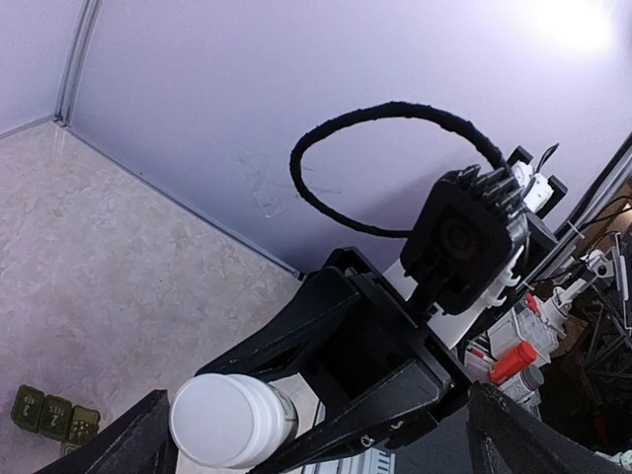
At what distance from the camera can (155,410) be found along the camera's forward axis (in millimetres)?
84

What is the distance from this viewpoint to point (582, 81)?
0.425 m

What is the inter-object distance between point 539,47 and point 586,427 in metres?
3.072

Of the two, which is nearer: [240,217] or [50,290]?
[50,290]

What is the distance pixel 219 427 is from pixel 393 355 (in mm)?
86

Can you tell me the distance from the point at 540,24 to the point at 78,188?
795 mm

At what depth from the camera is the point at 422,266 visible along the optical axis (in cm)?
12.9

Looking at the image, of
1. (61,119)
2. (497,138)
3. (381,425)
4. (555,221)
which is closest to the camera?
(381,425)

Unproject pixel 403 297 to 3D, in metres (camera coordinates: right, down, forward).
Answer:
(0.043, 0.030, 0.169)

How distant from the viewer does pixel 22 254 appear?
0.342 meters

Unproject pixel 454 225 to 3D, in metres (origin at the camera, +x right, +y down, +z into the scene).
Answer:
(0.046, -0.004, 0.110)

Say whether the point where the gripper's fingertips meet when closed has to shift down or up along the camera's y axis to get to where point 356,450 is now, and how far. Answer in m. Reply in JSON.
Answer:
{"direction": "down", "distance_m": 0.048}

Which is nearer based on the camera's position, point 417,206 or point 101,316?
point 101,316

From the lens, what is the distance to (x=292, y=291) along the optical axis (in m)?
0.580

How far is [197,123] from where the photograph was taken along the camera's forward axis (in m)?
0.598

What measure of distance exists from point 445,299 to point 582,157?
58.3 centimetres

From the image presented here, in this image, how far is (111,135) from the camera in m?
0.639

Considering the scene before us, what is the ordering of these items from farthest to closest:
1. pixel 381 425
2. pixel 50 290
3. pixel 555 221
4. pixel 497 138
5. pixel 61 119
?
pixel 61 119
pixel 555 221
pixel 497 138
pixel 50 290
pixel 381 425

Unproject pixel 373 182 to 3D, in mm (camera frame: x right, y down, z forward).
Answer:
(98, -96, 594)

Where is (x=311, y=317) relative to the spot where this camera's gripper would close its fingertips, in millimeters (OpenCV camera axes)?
(-3, -18, 44)

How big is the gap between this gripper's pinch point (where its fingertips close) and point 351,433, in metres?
0.027

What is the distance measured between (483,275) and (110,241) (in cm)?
49.3

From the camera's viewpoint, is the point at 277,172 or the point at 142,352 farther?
the point at 277,172

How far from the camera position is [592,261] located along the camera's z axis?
62.7 cm

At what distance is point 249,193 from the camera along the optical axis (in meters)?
0.646

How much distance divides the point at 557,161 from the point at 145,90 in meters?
0.773

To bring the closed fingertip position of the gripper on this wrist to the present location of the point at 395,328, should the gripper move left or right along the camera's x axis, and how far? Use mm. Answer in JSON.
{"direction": "right", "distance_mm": 33}
